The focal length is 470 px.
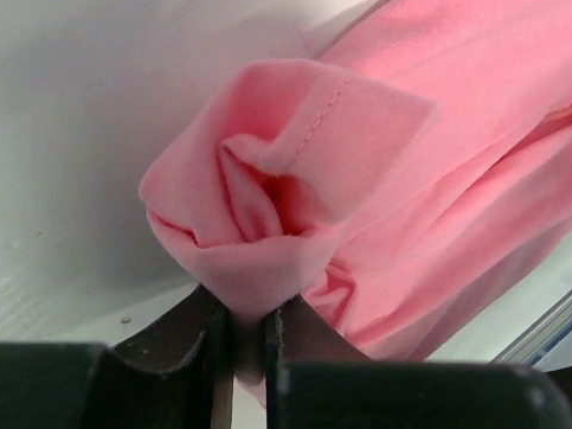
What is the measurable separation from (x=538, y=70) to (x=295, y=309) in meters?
0.134

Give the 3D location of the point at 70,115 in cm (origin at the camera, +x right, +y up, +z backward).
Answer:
(-4.7, 2.2, -10.0)

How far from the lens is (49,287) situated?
12.0 cm

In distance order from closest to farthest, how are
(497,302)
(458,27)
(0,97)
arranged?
(0,97), (458,27), (497,302)

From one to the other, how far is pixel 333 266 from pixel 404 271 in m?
0.045

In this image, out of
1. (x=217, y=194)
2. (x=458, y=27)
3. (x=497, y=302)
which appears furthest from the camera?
(x=497, y=302)

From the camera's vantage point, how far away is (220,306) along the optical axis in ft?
0.334

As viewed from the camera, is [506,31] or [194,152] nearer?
[194,152]

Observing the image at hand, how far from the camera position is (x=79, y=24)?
0.091 metres

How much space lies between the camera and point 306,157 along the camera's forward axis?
10.7cm

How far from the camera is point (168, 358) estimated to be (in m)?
0.071

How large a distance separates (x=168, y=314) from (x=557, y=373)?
0.196 metres

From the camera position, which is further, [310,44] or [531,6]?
[531,6]

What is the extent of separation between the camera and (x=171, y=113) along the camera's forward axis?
0.369ft

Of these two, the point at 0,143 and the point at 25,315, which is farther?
the point at 25,315

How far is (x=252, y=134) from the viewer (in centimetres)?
11.2

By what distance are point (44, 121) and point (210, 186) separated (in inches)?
1.52

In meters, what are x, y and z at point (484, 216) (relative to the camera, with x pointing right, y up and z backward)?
(0.089, -0.001, -0.209)

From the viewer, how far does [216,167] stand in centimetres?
11.1

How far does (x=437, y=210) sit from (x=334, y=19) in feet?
0.299

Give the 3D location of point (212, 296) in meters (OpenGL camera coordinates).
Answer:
(-0.017, -0.019, -0.106)

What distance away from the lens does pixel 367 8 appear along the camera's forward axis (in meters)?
0.127

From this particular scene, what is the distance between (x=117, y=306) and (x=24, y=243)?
0.036 metres
